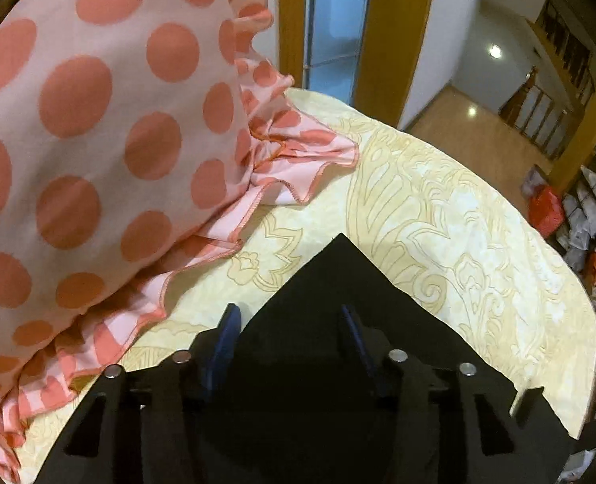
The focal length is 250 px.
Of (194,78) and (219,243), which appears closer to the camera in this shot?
(194,78)

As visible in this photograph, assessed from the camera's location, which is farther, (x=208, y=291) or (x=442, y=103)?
(x=442, y=103)

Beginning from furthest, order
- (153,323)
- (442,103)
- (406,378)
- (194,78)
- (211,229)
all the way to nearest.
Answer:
(442,103) → (211,229) → (153,323) → (194,78) → (406,378)

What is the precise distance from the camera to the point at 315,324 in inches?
4.53

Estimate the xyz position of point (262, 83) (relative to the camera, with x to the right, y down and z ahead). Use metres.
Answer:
(-0.031, -0.144, 0.187)

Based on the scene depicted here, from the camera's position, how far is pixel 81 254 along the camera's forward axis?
7.3 cm

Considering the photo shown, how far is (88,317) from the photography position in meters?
0.10

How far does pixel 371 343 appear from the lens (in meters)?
0.08

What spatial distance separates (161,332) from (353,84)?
4.837 feet

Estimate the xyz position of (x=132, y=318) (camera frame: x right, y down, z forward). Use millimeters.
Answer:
(-91, 42, 109)

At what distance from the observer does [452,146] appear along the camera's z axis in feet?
5.27

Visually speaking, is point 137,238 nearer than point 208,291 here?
Yes

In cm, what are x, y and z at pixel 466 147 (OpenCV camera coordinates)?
(145.4, -82.2, 163.5)

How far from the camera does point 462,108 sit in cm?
214.5

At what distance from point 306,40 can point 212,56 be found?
3.011ft

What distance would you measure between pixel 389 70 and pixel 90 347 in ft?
4.74

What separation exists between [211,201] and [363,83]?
4.548 feet

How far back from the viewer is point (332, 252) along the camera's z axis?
0.14m

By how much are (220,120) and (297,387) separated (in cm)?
13.6

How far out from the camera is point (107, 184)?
0.247 ft

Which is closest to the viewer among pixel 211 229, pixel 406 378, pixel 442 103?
pixel 406 378

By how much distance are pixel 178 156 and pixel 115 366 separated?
3.63 inches

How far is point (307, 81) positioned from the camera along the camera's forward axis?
88.4 cm
